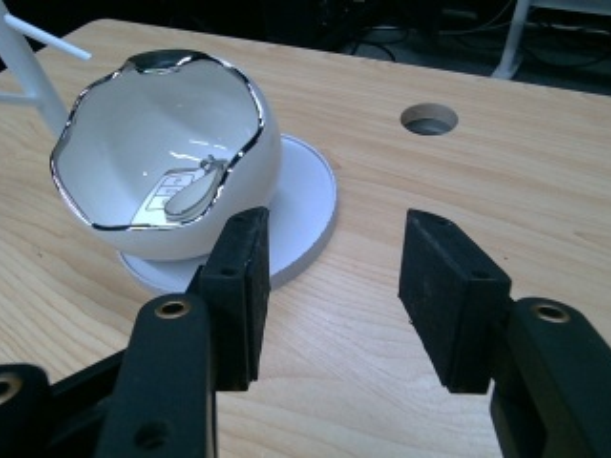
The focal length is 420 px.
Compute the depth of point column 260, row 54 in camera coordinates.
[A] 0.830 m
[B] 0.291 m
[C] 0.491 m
[C]
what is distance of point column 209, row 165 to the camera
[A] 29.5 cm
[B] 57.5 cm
[A]
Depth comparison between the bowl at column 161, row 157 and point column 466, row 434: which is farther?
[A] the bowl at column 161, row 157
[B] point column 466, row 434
[A]
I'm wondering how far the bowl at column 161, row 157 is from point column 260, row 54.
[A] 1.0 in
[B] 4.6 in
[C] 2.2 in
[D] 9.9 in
[D]
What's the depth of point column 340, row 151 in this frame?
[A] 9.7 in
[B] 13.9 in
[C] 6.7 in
[B]
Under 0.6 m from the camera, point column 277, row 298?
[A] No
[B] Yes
[B]
